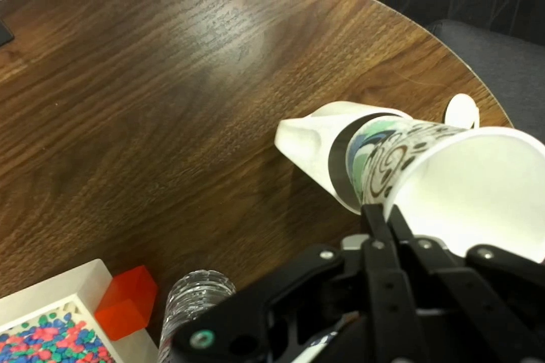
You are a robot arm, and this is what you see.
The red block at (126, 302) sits 29 centimeters from the camera.
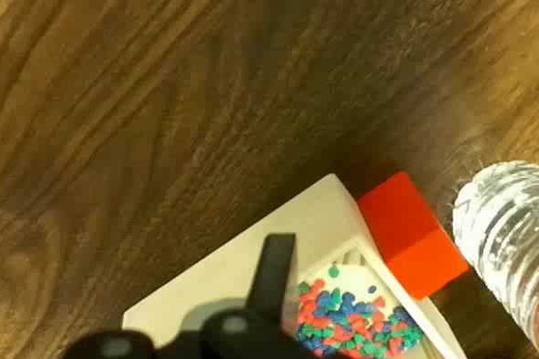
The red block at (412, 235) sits 30 centimeters from the camera.
